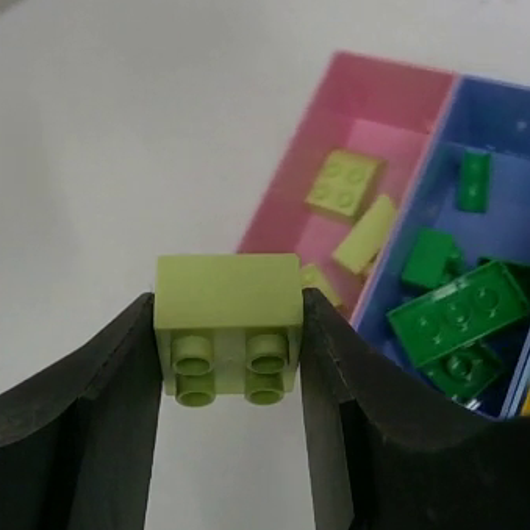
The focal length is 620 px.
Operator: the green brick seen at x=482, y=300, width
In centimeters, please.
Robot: About 3.1 centimeters
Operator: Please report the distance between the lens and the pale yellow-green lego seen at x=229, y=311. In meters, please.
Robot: About 0.130 meters
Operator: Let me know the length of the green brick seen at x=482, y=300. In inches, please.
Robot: About 2.5 inches
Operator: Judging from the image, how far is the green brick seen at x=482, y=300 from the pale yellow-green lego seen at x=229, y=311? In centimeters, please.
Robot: About 21.4 centimeters
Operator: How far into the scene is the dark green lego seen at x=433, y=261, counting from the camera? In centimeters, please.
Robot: About 32.5 centimeters
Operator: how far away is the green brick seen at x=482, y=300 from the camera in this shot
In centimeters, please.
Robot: About 30.7 centimeters
